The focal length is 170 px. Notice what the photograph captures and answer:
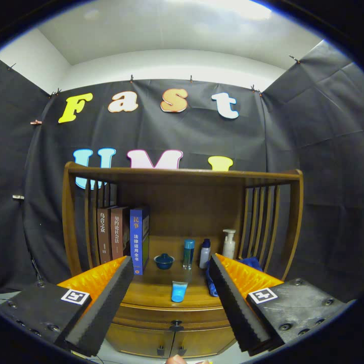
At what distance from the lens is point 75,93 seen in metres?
1.016

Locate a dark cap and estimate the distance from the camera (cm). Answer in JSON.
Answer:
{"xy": [206, 243], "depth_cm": 54.8}

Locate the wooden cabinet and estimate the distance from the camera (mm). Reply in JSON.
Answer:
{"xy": [178, 242], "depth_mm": 629}

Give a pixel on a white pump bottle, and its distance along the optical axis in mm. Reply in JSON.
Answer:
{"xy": [229, 244], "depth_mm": 541}

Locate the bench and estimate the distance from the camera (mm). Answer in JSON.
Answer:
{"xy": [158, 288], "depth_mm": 387}

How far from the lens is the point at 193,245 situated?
53.0cm

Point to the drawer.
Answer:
(175, 316)

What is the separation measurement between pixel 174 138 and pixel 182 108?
27.9 cm

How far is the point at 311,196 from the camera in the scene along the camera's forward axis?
708 millimetres

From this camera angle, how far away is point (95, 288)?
0.072m

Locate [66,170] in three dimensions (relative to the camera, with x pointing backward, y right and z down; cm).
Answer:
(-29.8, -25.3, -3.2)

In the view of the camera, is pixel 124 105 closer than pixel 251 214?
No

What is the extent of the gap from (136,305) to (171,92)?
53.46 inches

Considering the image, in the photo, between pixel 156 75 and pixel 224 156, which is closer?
pixel 224 156

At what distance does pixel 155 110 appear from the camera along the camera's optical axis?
102.2 centimetres

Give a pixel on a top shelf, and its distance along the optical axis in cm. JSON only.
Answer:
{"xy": [183, 175], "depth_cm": 33.4}

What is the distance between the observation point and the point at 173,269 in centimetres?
52.8

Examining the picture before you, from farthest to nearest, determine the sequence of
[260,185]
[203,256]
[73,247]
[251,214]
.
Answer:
[251,214] > [203,256] > [260,185] > [73,247]

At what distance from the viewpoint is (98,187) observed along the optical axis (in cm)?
45.7

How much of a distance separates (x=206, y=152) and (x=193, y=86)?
2.170 feet

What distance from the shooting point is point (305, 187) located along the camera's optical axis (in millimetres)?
759

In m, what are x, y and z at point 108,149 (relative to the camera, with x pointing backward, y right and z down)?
(-0.960, -0.462, -0.242)

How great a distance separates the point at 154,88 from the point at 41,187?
1.199 m
